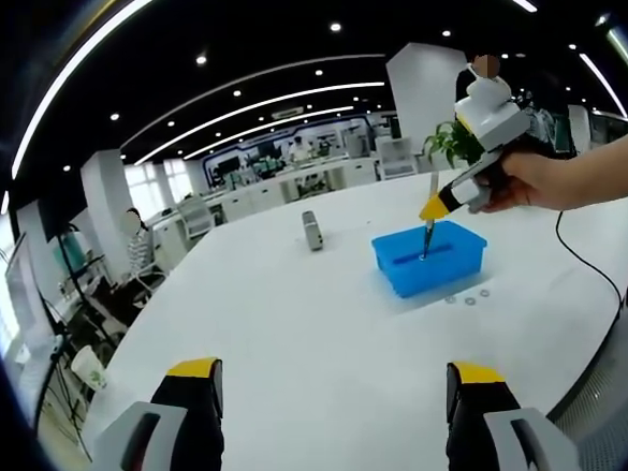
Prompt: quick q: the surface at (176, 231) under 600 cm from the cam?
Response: yes

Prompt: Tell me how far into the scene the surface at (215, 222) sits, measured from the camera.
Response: 283.2 cm

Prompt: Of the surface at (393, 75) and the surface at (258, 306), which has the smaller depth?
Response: the surface at (258, 306)

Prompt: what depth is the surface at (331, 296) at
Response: 35.6 cm

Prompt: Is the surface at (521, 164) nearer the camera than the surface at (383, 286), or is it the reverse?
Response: the surface at (521, 164)

